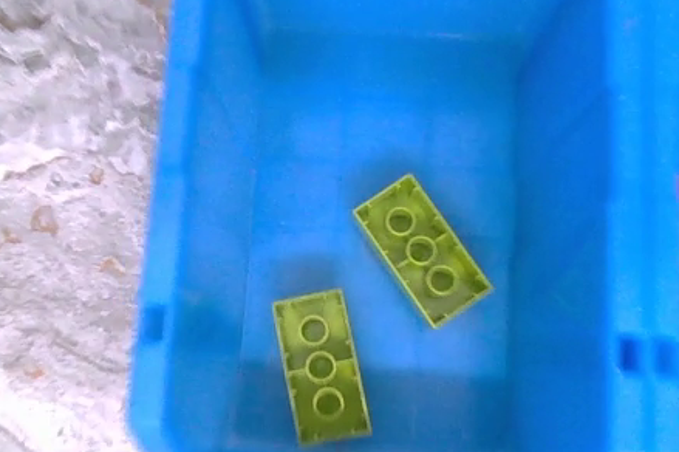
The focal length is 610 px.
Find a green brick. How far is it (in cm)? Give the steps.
Position in the image: (401, 219)
Edge pixels: (380, 193), (463, 309)
Apparent span = √((463 − 380)² + (309 − 193)²) = 143 px
Real span ≈ 6.4 cm
Depth = focal length × real span ÷ apparent span = 610 × 6.4 ÷ 143 = 27.3 cm
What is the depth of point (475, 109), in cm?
29.9
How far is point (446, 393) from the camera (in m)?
0.282
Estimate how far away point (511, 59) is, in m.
0.299
